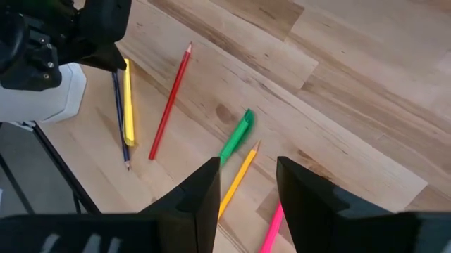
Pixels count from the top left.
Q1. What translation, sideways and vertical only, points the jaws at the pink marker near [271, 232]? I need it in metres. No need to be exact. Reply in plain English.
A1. 0.04 m to the right and 0.14 m down in the end effector's frame.

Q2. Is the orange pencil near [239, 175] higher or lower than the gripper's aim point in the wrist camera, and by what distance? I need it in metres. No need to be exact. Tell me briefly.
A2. Estimate: 0.09 m down.

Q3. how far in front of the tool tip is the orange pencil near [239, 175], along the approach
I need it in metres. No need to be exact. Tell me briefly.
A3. 0.14 m forward.

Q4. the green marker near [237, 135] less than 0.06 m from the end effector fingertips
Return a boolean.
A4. False

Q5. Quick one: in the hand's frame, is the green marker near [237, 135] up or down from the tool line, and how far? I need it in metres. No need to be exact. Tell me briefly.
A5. Shift 0.05 m down.

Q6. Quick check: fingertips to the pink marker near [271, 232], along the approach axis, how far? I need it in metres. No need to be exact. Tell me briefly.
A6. Approximately 0.10 m.

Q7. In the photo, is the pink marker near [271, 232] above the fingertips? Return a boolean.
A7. False.

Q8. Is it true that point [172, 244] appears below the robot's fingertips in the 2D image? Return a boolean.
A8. True.

